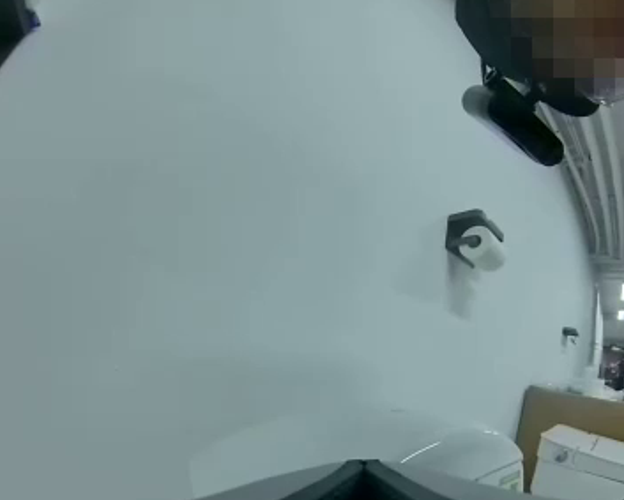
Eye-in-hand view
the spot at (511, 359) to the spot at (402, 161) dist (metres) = 0.889
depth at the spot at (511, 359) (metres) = 0.831
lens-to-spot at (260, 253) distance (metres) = 0.418
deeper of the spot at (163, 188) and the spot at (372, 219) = spot at (372, 219)
